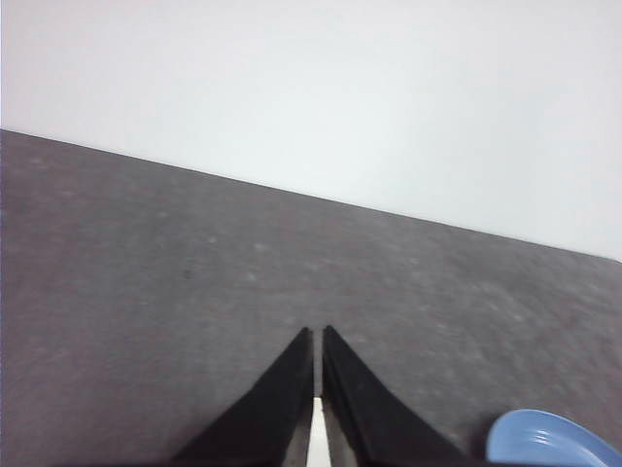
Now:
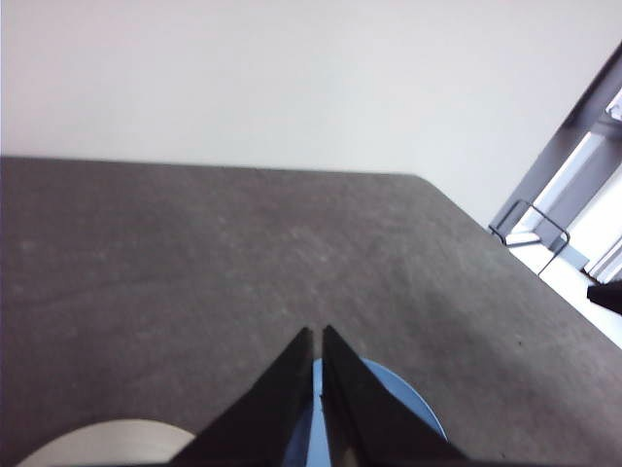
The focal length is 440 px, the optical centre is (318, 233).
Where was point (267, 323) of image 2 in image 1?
[462, 362]
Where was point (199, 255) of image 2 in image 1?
[395, 285]
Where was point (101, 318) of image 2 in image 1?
[313, 316]
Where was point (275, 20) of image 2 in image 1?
[491, 83]
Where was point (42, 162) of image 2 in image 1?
[272, 191]
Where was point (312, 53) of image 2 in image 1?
[522, 117]
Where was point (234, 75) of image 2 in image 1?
[443, 131]
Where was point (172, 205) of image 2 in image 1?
[371, 240]
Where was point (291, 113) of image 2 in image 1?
[489, 173]
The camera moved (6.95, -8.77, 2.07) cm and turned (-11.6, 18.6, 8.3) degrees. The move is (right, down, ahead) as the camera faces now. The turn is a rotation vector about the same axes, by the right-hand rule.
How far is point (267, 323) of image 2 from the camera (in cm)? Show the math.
In image 1: (462, 362)
Lens distortion: small
Without the rotation = (462, 362) rotated by (11.6, -18.6, -8.3) degrees = (321, 255)
Parallax in y = 255 - 323 = -68 px
Pixels from centre = 255 - 233 = 22 px
Depth = (focal length * move down - pixels from centre * move ahead) / parallax = (440 * (-8.77) - 22 * 2.07) / (-68) = (-3858.8 - 45.54) / (-68) = -3904.34 / (-68) = 57.4 cm
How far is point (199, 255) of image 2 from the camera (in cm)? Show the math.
In image 1: (395, 285)
Lens distortion: small
Without the rotation = (395, 285) rotated by (11.6, -18.6, -8.3) degrees = (251, 194)
Parallax in y = 194 - 255 = -61 px
Pixels from centre = 194 - 233 = -39 px
Depth = (focal length * move down - pixels from centre * move ahead) / parallax = (440 * (-8.77) - (-39) * 2.07) / (-61) = (-3858.8 - (-80.73)) / (-61) = -3778.07 / (-61) = 61.9 cm
